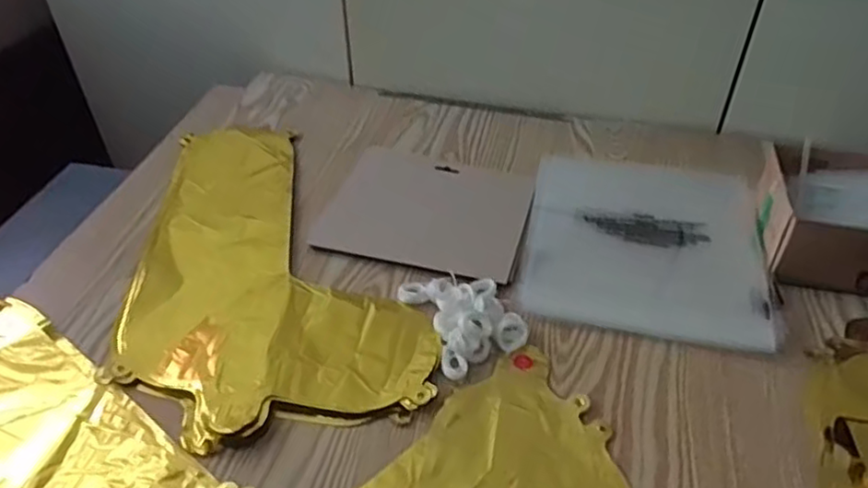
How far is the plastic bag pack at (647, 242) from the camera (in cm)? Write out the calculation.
Edges: (526, 234), (767, 271)
True size ~ 22.7 cm
Apparent size = sqrt((767 - 526)**2 + (271 - 234)**2) = 244 px
Focal length ~ 650 px
Depth = focal length * true size / apparent size = 650 * 22.7 / 244 = 60.5 cm
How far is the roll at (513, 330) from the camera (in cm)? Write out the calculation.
Edges: (510, 311), (510, 353)
True size ~ 3.3 cm
Apparent size = 353 - 311 = 42 px
Depth = focal length * true size / apparent size = 650 * 3.3 / 42 = 51.1 cm
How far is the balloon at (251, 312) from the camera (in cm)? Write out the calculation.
Edges: (111, 342), (440, 342)
True size ~ 30.6 cm
Apparent size = 440 - 111 = 329 px
Depth = focal length * true size / apparent size = 650 * 30.6 / 329 = 60.5 cm
